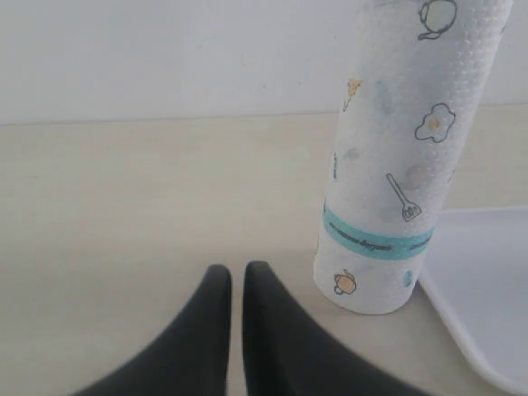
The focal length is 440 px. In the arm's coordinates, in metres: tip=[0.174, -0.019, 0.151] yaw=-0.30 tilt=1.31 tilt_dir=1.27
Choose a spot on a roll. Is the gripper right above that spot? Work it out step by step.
Roll: pixel (398, 181)
Going straight down, the gripper lands: below the image
Gap right in the image ≈ 0.097 m
Gap up in the image ≈ 0.149 m
Image right, in the arm's axes = (cos(yaw), sin(yaw)) = (cos(-0.30), sin(-0.30)) = (0.955, -0.296)
Image up, in the arm's axes = (-sin(yaw), cos(yaw)) = (0.296, 0.955)
Move = gap right · image right + gap up · image up = 0.097 · (0.955, -0.296) + 0.149 · (0.296, 0.955) = (0.137, 0.114) m
Goal = tip + move = (0.174, -0.019) + (0.137, 0.114) = (0.311, 0.095) m
Distance to move = √(0.137² + 0.114²) = 0.178 m
Lined up (within 0.02 m)? 0.178 ≥ 0.02, so no
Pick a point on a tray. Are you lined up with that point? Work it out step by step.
Tray: pixel (483, 298)
Going straight down, the gripper lands: below the image
Gap right in the image ≈ 0.190 m
Gap up in the image ≈ 0.158 m
Image right, in the arm's axes = (cos(yaw), sin(yaw)) = (cos(-0.30), sin(-0.30)) = (0.955, -0.296)
Image up, in the arm's axes = (-sin(yaw), cos(yaw)) = (0.296, 0.955)
Move = gap right · image right + gap up · image up = 0.190 · (0.955, -0.296) + 0.158 · (0.296, 0.955) = (0.228, 0.095) m
Goal = tip + move = (0.174, -0.019) + (0.228, 0.095) = (0.402, 0.076) m
Distance to move = √(0.228² + 0.095²) = 0.247 m
Lined up (within 0.02 m)? 0.247 ≥ 0.02, so no
